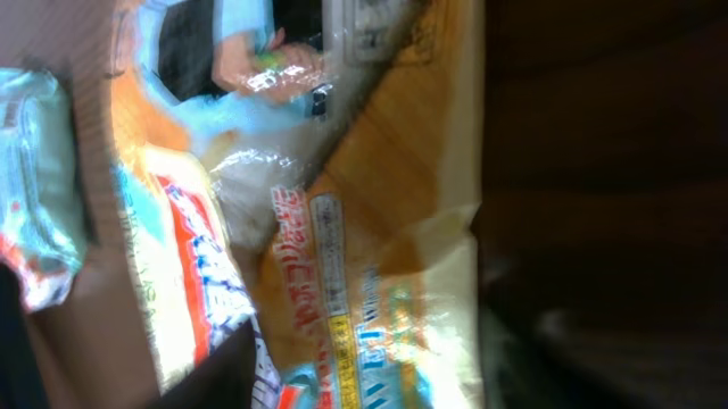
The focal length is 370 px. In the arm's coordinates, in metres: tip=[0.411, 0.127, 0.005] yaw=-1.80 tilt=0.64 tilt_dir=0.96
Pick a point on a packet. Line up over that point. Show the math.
Packet: pixel (41, 209)
Spot straight below the gripper: (398, 307)
Gap right in the picture ≈ -0.236 m
Gap up in the picture ≈ 0.003 m
Picture right, in the arm's axes = (cos(yaw), sin(yaw)) = (cos(-1.80), sin(-1.80)) = (-0.227, -0.974)
Picture up, in the arm's axes = (-sin(yaw), cos(yaw)) = (0.974, -0.227)
Move = gap right × picture right + gap up × picture up = -0.236 × (-0.227, -0.974) + 0.003 × (0.974, -0.227) = (0.056, 0.229) m
Target = tip + move = (0.411, 0.127) + (0.056, 0.229) = (0.467, 0.356) m
Distance to move = √(0.056² + 0.229²) = 0.236 m
Lined up to begin with (within 0.02 m)? 0.236 ≥ 0.02, so no
